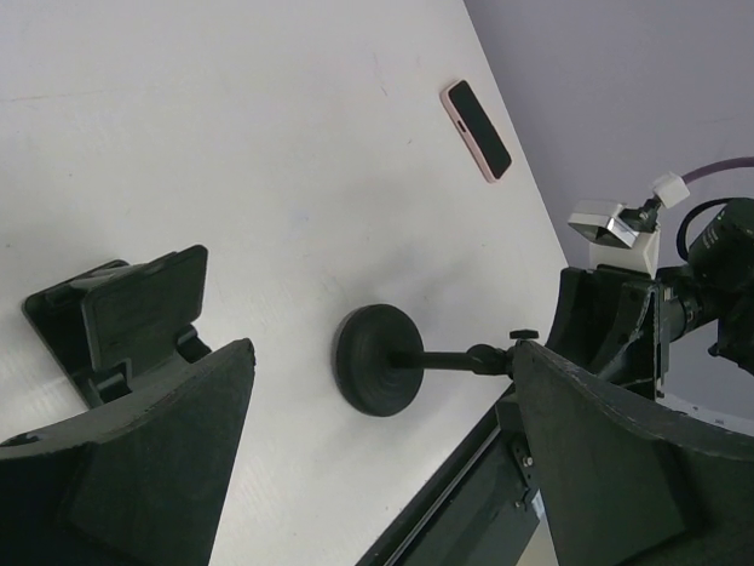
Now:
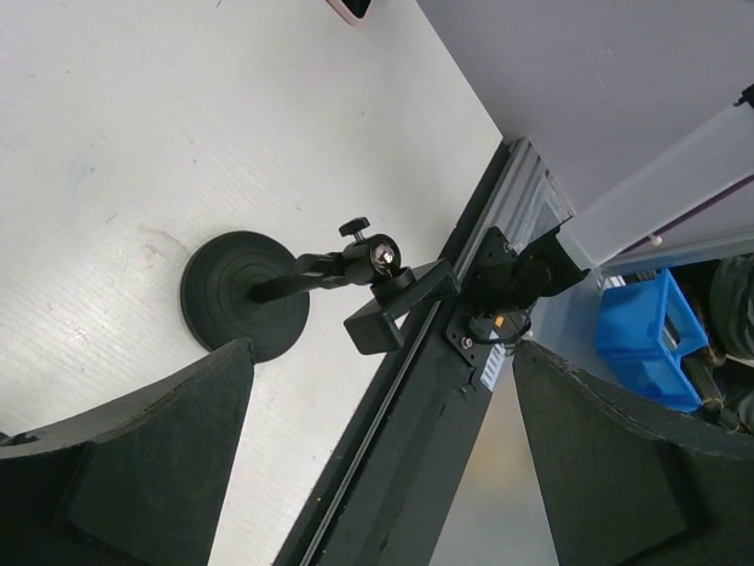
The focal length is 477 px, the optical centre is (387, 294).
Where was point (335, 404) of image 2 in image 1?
[413, 469]
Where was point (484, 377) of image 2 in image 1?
[535, 502]
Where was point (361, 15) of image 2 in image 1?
[498, 177]
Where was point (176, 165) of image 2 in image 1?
[356, 236]
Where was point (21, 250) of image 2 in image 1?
[251, 256]
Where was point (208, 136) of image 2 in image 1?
[382, 224]
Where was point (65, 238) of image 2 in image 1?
[278, 258]
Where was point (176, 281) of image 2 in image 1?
[335, 322]
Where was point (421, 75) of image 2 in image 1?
[530, 233]
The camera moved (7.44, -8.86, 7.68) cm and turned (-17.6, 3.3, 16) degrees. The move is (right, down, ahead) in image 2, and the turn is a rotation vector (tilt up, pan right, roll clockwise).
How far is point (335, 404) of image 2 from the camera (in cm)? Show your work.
Match in image 1: (413, 469)
Lens distortion: small
Without the rotation = (413, 469) rotated by (17.6, -3.3, -16) degrees = (410, 307)
Shift in y = 307 − 404 = -97 px
Pixels from centre = 307 − 294 = 13 px
Depth = (focal length × move down − pixels from centre × move ahead) / shift = (477 × (-8.86) − 13 × 7.68) / (-97) = (-4226.22 − 99.84) / (-97) = -4326.06 / (-97) = 44.6 cm
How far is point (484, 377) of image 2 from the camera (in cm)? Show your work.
Match in image 1: (535, 502)
Lens distortion: small
Without the rotation = (535, 502) rotated by (17.6, -3.3, -16) degrees = (524, 304)
Shift in y = 304 − 377 = -73 px
Pixels from centre = 304 − 294 = 10 px
Depth = (focal length × move down − pixels from centre × move ahead) / shift = (477 × (-8.86) − 10 × 7.68) / (-73) = (-4226.22 − 76.8) / (-73) = -4303.02 / (-73) = 58.9 cm
